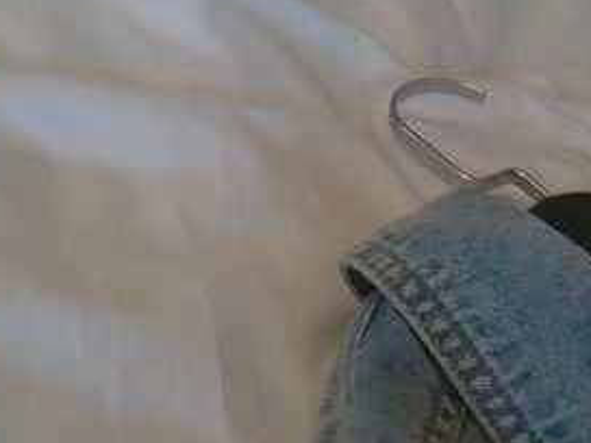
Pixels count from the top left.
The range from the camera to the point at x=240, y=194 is 0.303 m.
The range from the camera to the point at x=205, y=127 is 0.328 m.
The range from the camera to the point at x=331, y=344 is 0.262 m.
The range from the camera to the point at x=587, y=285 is 0.239 m.
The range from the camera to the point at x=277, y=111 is 0.358 m.
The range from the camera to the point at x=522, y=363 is 0.221 m.
